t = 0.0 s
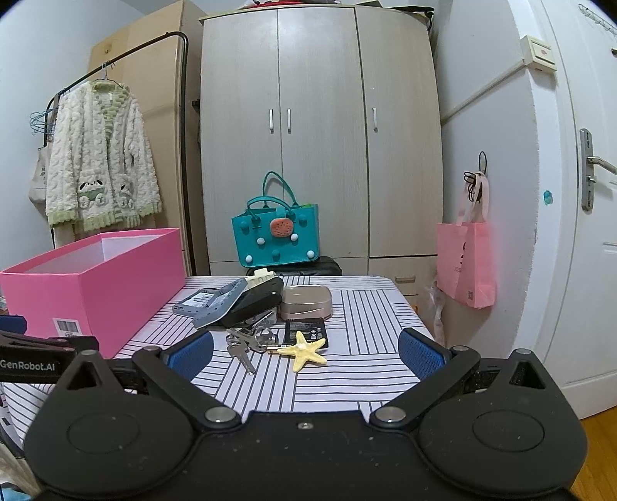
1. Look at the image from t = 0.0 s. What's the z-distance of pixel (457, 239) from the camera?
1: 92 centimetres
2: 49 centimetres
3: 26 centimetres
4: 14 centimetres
1
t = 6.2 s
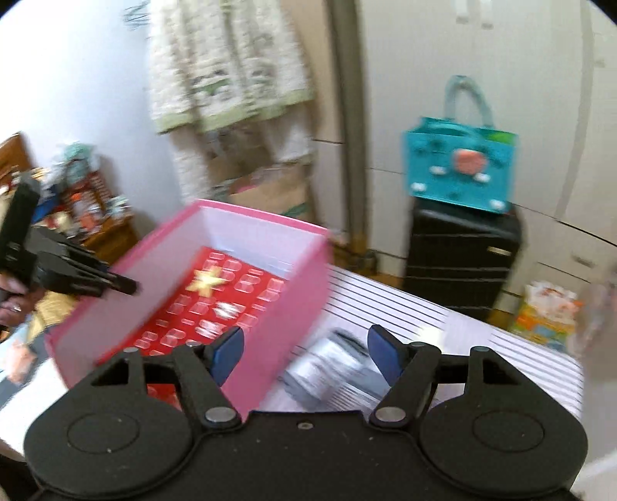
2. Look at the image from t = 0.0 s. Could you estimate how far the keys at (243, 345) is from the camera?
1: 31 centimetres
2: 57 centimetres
1
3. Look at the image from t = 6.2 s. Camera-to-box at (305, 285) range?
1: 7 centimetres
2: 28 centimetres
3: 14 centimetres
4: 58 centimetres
2
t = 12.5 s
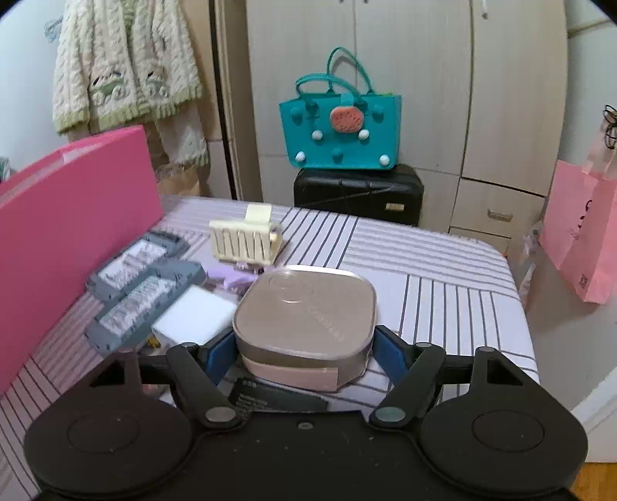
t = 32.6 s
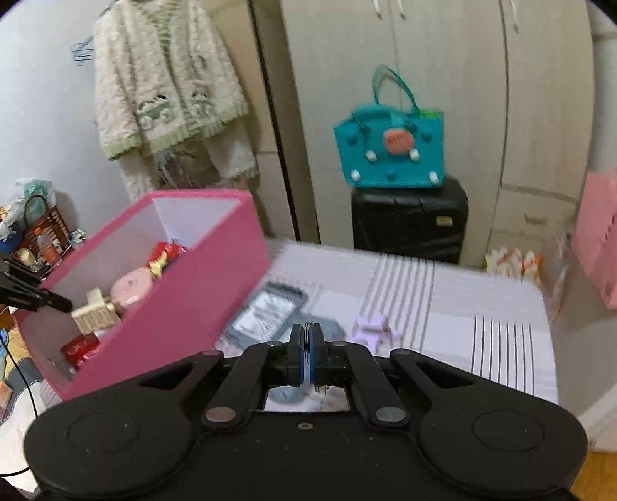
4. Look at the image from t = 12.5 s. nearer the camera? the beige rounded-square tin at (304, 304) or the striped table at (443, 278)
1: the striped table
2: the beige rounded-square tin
2
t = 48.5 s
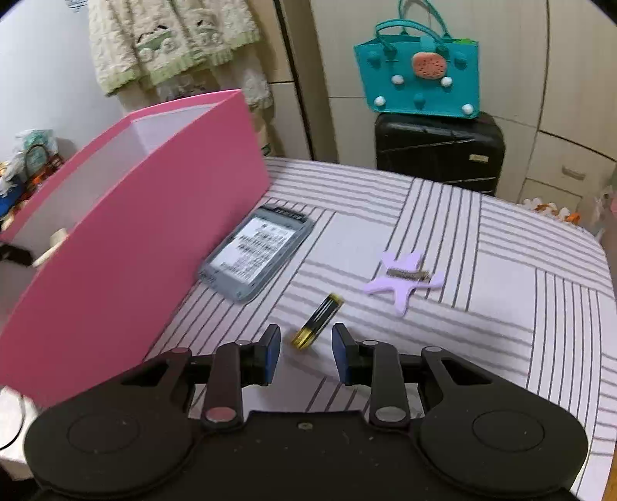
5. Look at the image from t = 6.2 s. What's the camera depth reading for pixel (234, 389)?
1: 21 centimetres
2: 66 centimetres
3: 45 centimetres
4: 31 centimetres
1
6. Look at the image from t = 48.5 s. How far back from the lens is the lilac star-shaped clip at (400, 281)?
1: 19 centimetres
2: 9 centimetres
1
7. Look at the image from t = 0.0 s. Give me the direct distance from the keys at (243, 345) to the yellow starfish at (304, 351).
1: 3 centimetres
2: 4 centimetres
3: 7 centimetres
3
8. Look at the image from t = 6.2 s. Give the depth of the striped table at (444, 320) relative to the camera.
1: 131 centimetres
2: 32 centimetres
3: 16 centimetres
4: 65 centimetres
2
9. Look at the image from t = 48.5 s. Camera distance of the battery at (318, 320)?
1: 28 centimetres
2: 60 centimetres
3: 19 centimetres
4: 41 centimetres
3
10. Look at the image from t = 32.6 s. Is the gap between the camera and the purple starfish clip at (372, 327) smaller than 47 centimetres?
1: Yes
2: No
1
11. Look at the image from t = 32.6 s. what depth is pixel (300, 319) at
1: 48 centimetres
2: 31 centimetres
2
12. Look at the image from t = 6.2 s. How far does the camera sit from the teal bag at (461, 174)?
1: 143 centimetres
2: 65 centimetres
2
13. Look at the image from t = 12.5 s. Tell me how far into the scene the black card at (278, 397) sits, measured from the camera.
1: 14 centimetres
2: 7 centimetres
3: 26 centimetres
1
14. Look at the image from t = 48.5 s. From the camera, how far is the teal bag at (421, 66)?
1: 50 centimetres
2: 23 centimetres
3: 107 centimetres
1
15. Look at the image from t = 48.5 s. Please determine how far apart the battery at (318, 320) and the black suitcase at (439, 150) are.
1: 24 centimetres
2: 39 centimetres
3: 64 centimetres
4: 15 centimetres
3
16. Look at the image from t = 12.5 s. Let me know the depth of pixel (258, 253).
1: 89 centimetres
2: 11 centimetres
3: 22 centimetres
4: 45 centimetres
3
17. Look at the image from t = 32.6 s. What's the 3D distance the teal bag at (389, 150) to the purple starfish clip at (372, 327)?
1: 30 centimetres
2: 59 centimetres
2
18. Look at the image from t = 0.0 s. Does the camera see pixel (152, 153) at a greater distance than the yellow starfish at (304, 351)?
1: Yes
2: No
1
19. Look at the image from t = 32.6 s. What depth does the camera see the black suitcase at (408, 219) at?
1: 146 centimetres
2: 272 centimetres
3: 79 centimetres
3
